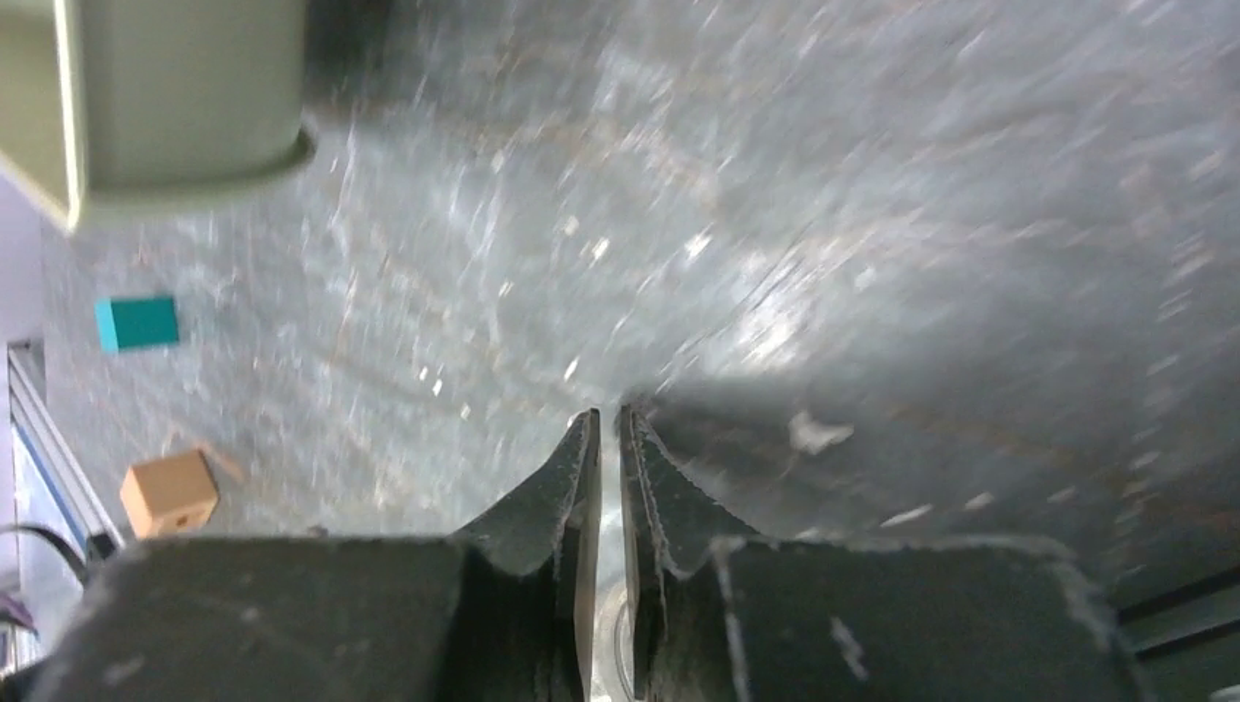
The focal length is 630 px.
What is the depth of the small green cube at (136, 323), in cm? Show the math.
Actual span ≈ 2.3 cm
Opposite edges: (133, 298), (140, 346)
Apparent span = √((140 - 133)² + (346 - 298)²) = 49 px
Depth = focal length · actual span / apparent span = 630 · 2.3 / 49 = 29.6 cm
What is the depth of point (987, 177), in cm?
10.4
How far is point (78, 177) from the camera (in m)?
0.098
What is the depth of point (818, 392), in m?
0.126
